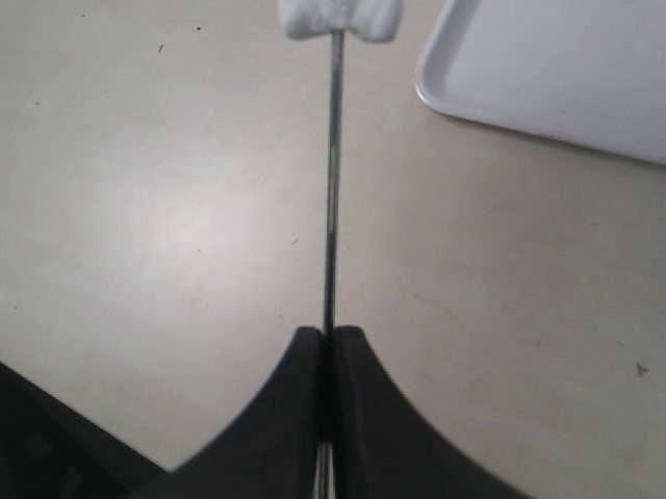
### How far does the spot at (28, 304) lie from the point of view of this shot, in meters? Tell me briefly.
The z-distance from the camera to the spot at (28, 304) is 0.430 m.

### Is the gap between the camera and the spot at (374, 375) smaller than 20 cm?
Yes.

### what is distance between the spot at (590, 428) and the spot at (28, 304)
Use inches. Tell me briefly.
The Euclidean distance from the spot at (590, 428) to the spot at (28, 304) measures 16.5 in.

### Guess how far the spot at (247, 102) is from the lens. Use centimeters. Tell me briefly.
From the viewpoint of this photo, the spot at (247, 102) is 40.6 cm away.

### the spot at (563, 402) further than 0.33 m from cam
No.

